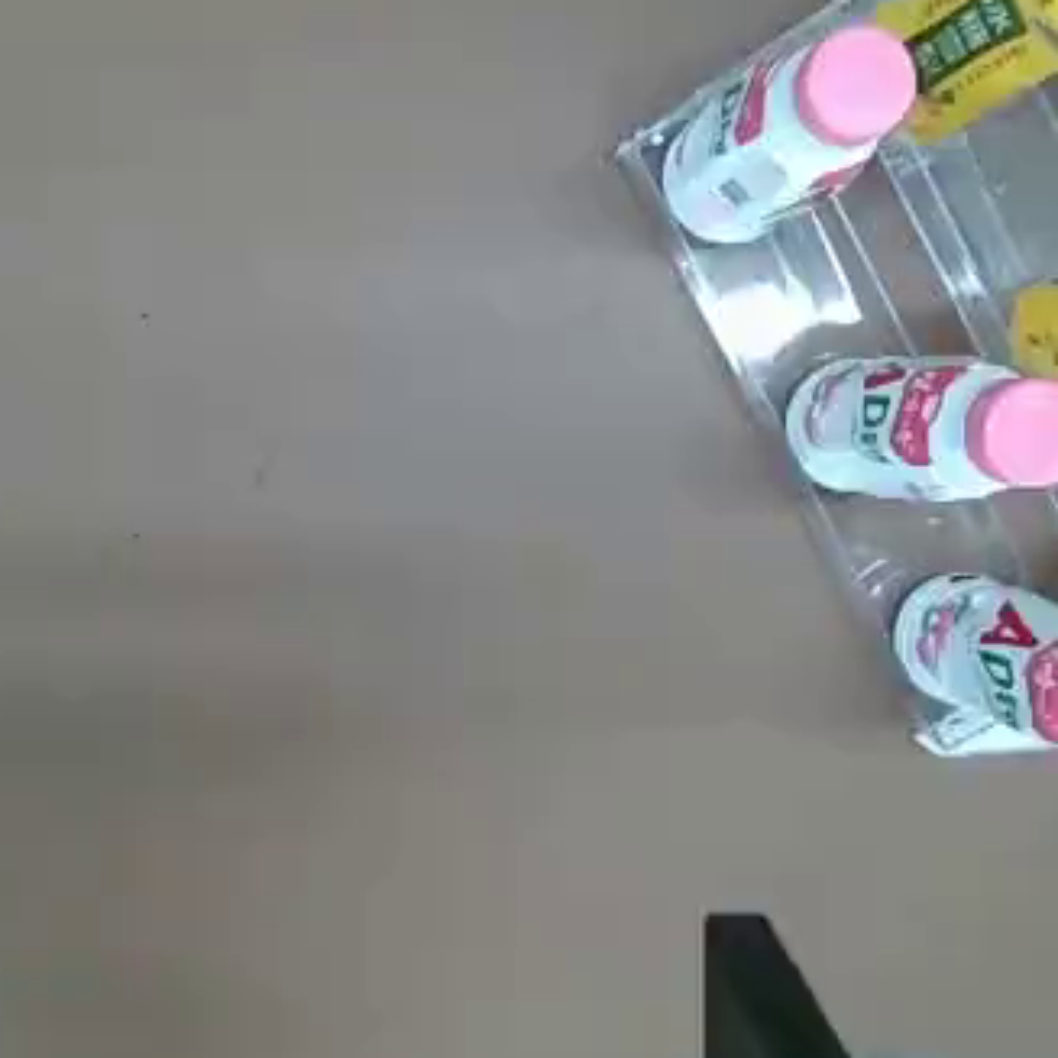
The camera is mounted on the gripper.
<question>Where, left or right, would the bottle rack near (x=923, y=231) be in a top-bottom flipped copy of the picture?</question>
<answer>right</answer>
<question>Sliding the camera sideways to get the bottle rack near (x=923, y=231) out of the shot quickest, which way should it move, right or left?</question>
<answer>left</answer>
